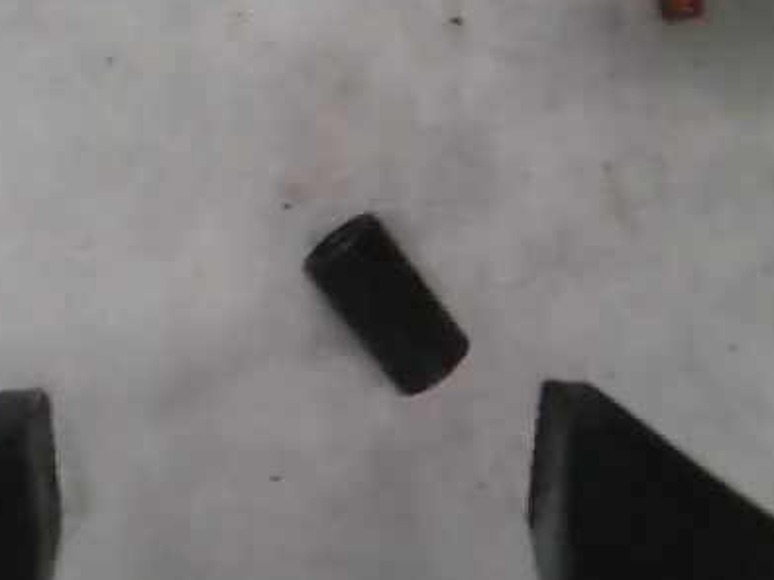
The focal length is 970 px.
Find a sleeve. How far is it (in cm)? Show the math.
Location: (387, 303)
Edges: (332, 233), (442, 381)
Size in pixels = sqrt((442 - 332)**2 + (381 - 233)**2) = 184 px
Physical size ~ 3.7 cm
Depth = focal length * physical size / size in pixels = 970 * 3.7 / 184 = 19.5 cm
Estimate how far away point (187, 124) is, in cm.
18.9
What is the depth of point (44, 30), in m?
0.182
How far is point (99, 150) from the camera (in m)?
0.183
